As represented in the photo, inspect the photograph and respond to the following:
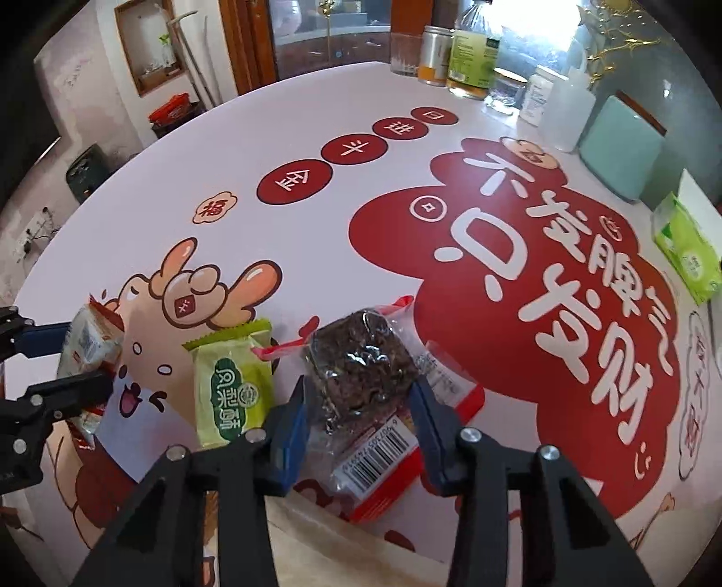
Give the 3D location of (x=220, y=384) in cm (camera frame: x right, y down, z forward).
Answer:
(-6.4, 3.3, 10.9)

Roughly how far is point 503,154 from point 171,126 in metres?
1.24

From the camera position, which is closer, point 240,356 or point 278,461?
point 278,461

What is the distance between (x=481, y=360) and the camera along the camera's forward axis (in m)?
0.13

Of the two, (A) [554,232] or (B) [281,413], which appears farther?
(A) [554,232]

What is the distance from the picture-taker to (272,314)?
0.468 ft

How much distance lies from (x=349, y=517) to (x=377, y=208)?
0.595 ft

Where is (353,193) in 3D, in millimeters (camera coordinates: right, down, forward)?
(-7, -84, 186)

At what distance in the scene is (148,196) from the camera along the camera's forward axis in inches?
7.95

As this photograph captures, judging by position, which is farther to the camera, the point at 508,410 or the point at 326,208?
the point at 326,208

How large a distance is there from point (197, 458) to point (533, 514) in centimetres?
10.2

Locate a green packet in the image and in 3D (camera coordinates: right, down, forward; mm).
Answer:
(232, 384), at (-57, 32, 110)

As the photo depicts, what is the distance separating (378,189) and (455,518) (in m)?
0.21

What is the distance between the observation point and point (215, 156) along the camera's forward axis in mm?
223

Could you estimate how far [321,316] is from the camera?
5.61 inches

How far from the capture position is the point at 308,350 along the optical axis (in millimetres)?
112

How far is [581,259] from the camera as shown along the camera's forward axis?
0.17 meters

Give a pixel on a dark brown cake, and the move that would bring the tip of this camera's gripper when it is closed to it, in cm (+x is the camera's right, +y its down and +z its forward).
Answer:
(361, 361), offset (-0.2, -1.6, -1.9)

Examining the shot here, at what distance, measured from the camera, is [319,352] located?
0.11 meters
